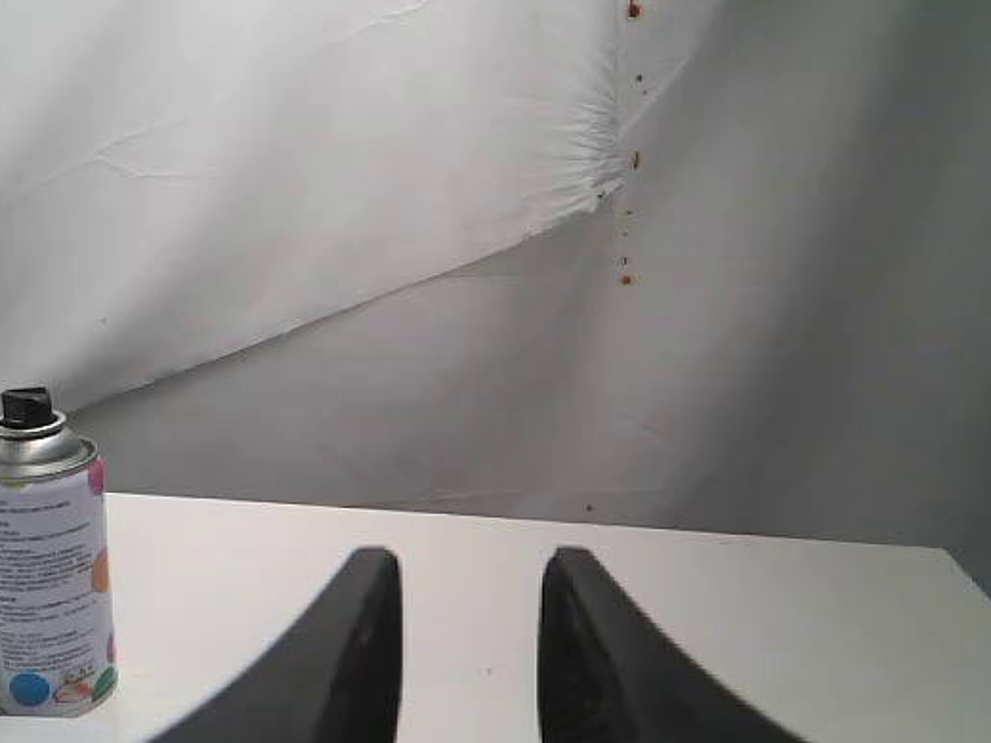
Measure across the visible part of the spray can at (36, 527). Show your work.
True size ~ 16.3 cm
Opposite edges: (28, 389), (48, 717)
Apparent size = sqrt((48 - 28)**2 + (717 - 389)**2) = 329 px
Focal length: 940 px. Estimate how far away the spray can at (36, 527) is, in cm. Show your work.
Depth = focal length * true size / apparent size = 940 * 16.3 / 329 = 46.6 cm
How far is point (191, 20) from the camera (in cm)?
86.4
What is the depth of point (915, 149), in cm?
88.5
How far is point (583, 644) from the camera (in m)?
0.09
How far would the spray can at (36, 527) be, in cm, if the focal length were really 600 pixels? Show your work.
Depth = focal length * true size / apparent size = 600 * 16.3 / 329 = 29.7 cm
